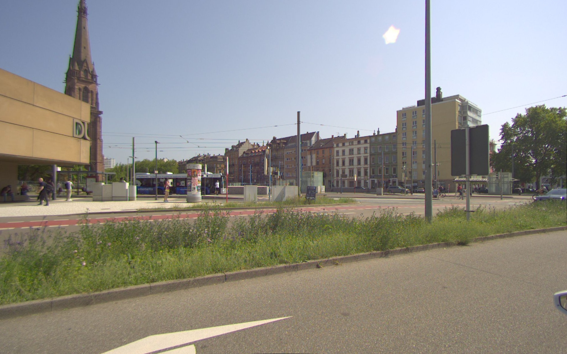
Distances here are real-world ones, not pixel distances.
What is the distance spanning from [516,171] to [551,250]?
75.6 m

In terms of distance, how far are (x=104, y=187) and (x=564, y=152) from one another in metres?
86.9

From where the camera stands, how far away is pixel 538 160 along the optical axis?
6642 cm

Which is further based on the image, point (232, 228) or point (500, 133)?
point (500, 133)

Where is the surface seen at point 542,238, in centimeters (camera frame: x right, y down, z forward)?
(685, 153, 774)

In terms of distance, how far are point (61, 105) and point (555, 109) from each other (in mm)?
96467

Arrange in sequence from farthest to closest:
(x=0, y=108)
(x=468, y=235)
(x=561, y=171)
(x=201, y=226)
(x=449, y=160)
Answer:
1. (x=561, y=171)
2. (x=0, y=108)
3. (x=449, y=160)
4. (x=468, y=235)
5. (x=201, y=226)

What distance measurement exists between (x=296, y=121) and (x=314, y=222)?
1726 cm

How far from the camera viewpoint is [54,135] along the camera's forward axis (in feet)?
66.6

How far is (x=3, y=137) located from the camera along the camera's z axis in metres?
16.7

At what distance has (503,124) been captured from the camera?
74.0m

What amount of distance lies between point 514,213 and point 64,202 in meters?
25.3

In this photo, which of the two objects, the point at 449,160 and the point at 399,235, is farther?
the point at 449,160

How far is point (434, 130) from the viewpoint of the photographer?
3030 inches

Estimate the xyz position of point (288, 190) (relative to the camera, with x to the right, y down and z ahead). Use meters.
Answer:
(0.17, 0.75, 20.58)

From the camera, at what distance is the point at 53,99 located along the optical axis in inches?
794

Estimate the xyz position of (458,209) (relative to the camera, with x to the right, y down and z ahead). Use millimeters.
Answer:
(6740, 1140, 11327)

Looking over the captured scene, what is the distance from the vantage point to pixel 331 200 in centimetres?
2073

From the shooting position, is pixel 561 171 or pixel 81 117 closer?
pixel 81 117

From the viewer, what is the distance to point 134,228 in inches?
212

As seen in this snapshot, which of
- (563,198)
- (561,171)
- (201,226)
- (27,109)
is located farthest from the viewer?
(561,171)

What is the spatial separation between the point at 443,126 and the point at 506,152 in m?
15.4

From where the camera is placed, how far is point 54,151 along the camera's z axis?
20.2 metres
